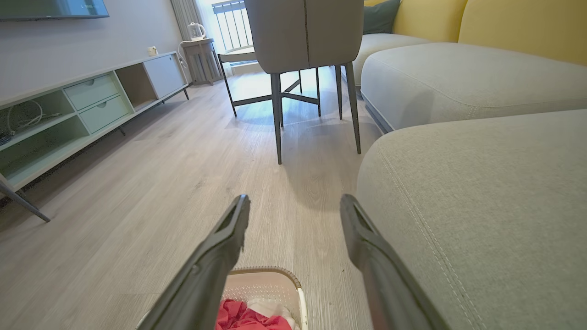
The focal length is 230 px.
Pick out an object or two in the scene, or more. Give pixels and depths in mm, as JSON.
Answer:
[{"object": "low media cabinet", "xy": [69, 119], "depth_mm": 1370}]

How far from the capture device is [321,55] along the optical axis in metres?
0.870

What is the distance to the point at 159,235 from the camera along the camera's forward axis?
817mm

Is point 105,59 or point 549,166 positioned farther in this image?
point 105,59

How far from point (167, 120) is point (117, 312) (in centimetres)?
180.7

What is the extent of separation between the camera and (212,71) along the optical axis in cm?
290.1

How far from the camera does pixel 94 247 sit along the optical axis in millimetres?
818

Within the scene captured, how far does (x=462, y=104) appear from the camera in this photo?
22.70 inches

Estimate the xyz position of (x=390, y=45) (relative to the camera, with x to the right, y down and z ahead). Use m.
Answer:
(0.654, -0.794, 1.519)

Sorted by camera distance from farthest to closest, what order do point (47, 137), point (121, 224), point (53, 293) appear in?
1. point (47, 137)
2. point (121, 224)
3. point (53, 293)

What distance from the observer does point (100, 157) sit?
5.144 feet

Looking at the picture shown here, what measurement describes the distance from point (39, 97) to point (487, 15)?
2645mm

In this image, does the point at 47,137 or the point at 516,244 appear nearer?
the point at 516,244

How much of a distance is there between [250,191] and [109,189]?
0.822 meters

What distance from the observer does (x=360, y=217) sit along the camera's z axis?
0.092 metres

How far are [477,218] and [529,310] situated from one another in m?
0.098

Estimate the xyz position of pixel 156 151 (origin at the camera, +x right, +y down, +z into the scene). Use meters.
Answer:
(-0.898, -0.074, 1.480)

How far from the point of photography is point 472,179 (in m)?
0.297
